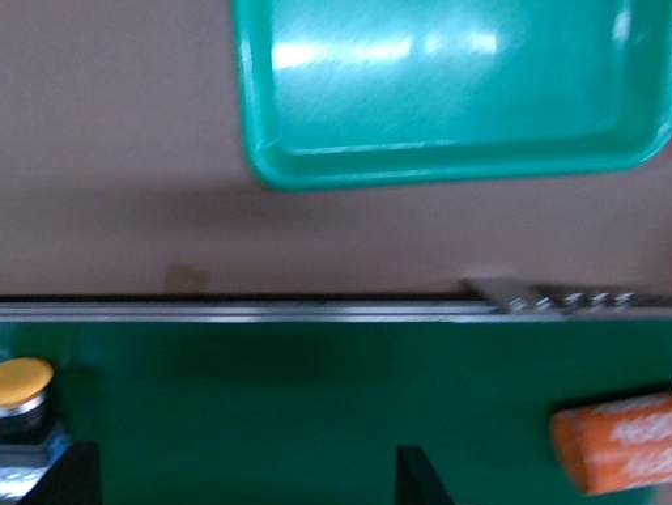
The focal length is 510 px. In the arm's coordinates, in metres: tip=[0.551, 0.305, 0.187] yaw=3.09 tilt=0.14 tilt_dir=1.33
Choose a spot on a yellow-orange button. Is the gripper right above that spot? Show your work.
Yellow-orange button: pixel (13, 382)
Spot straight below the gripper: (269, 326)
Error right in the image ≈ -0.140 m
Error up in the image ≈ -0.027 m
Image right, in the arm's axes = (cos(yaw), sin(yaw)) = (cos(3.09), sin(3.09)) = (-0.999, 0.052)
Image up, in the arm's axes = (-sin(yaw), cos(yaw)) = (-0.052, -0.999)
Move = error right × image right + error up × image up = -0.140 × (-0.999, 0.052) + (-0.027) × (-0.052, -0.999) = (0.141, 0.020) m
Goal = tip + move = (0.551, 0.305) + (0.141, 0.020) = (0.692, 0.325) m
Distance to move = √(0.141² + 0.020²) = 0.142 m
Lined up (within 0.02 m)? 0.142 ≥ 0.02, so no
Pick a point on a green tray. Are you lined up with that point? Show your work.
Green tray: pixel (391, 69)
Spot straight below the gripper: (269, 326)
Error right in the image ≈ 0.074 m
Error up in the image ≈ 0.142 m
Image right, in the arm's axes = (cos(yaw), sin(yaw)) = (cos(3.09), sin(3.09)) = (-0.999, 0.052)
Image up, in the arm's axes = (-sin(yaw), cos(yaw)) = (-0.052, -0.999)
Move = error right × image right + error up × image up = 0.074 × (-0.999, 0.052) + 0.142 × (-0.052, -0.999) = (-0.081, -0.138) m
Goal = tip + move = (0.551, 0.305) + (-0.081, -0.138) = (0.470, 0.167) m
Distance to move = √((-0.081)² + (-0.138)²) = 0.160 m
Lined up (within 0.02 m)? 0.160 ≥ 0.02, so no
